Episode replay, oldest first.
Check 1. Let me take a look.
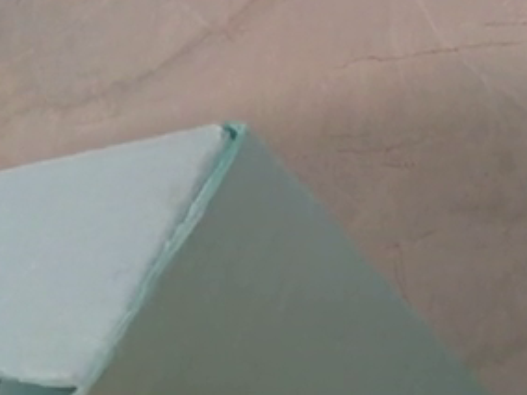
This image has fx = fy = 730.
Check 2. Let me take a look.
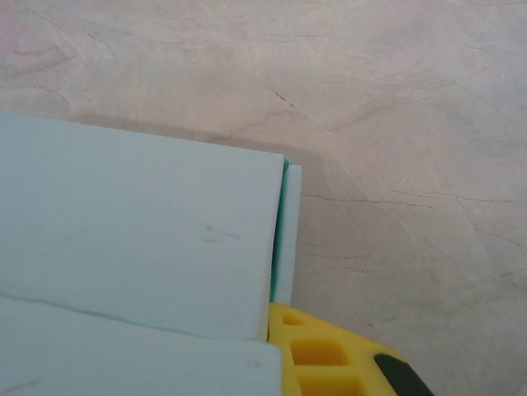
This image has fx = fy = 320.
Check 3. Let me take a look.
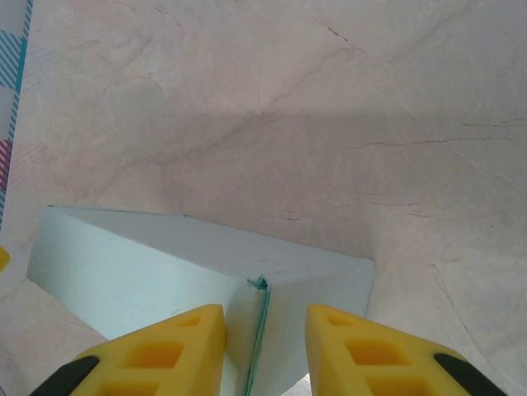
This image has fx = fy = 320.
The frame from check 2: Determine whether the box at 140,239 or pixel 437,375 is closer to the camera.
box at 140,239
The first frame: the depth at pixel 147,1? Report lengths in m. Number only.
0.348
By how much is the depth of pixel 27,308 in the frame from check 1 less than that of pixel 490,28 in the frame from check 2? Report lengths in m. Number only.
0.097
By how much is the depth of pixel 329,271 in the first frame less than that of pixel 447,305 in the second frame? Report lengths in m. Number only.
0.033
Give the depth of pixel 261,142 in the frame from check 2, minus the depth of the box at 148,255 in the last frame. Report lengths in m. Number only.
0.080
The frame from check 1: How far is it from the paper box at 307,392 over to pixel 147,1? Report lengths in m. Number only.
0.279
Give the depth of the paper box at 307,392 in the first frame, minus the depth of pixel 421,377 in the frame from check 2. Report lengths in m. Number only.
-0.028
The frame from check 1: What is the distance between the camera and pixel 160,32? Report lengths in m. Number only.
0.327
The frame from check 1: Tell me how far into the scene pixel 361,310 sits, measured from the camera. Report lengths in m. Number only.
0.111
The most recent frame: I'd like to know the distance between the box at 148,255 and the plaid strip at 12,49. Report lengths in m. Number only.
0.626
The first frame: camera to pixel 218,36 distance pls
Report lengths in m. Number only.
0.294
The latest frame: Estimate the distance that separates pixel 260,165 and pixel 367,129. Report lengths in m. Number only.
0.073
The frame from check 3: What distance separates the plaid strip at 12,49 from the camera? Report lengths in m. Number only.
0.538
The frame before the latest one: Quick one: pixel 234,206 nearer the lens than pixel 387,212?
Yes
